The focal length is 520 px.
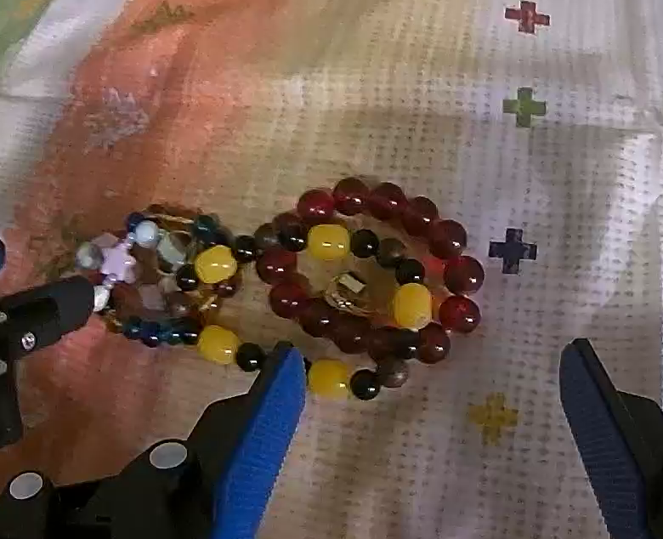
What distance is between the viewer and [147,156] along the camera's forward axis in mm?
221

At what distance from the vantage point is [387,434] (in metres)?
0.159

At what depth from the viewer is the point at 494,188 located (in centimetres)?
17.6

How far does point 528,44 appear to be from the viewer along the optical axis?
0.635ft

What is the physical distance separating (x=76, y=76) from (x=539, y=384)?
0.268 meters

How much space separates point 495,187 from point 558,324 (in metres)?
0.053

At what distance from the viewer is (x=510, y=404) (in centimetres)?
15.1

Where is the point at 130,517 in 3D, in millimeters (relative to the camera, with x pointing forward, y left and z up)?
(69, 32, -37)

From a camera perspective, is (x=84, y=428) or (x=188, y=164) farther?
(x=188, y=164)

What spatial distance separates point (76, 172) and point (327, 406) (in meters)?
0.162

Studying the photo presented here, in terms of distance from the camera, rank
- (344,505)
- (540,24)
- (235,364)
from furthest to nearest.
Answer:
(540,24) → (235,364) → (344,505)

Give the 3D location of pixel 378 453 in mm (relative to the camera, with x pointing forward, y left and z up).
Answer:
(158, -13, -58)

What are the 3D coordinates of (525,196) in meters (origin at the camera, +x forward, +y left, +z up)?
(0.172, -0.067, 0.025)

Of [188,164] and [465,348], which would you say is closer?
[465,348]

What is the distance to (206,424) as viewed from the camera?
0.094 meters

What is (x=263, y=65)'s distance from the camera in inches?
8.68

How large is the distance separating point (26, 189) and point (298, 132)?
146mm

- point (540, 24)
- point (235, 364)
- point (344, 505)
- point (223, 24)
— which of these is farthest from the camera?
point (223, 24)

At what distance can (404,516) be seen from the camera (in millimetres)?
148

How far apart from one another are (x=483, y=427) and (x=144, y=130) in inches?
7.43

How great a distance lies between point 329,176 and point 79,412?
13.7 cm

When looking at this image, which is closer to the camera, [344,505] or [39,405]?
[344,505]

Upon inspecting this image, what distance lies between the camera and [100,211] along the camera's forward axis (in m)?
0.217
